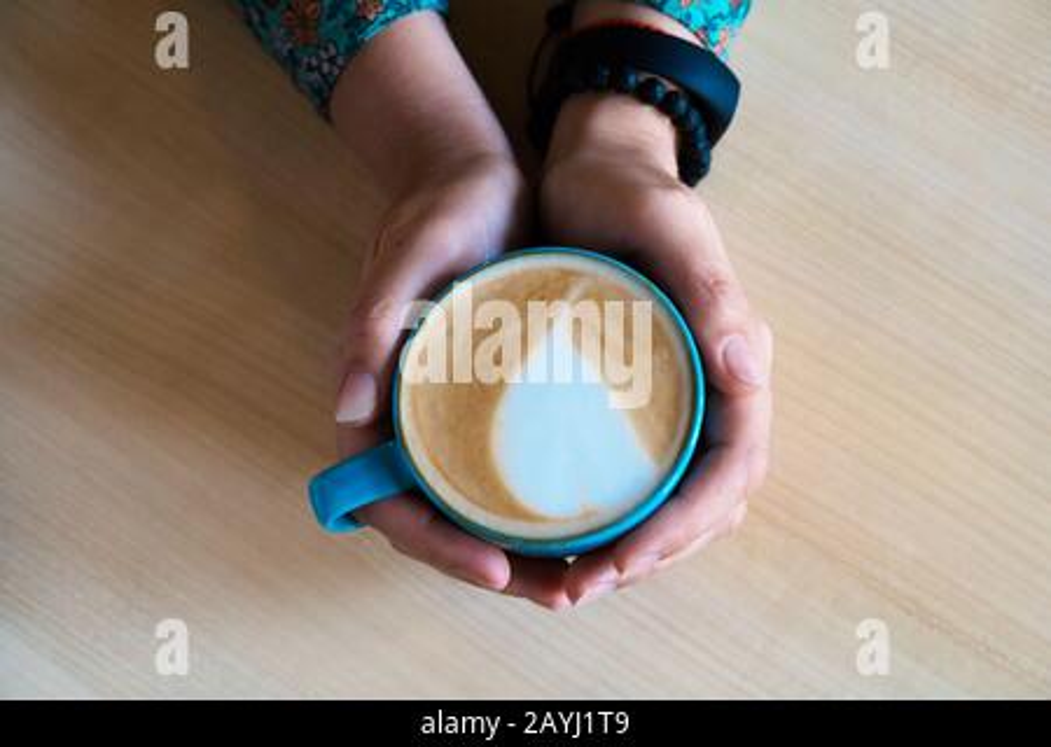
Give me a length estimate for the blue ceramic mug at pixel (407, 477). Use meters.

Approximately 0.128 m

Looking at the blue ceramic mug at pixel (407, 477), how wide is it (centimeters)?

Approximately 9.0 cm

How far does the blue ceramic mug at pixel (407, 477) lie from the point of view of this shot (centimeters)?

Approximately 48.6 cm

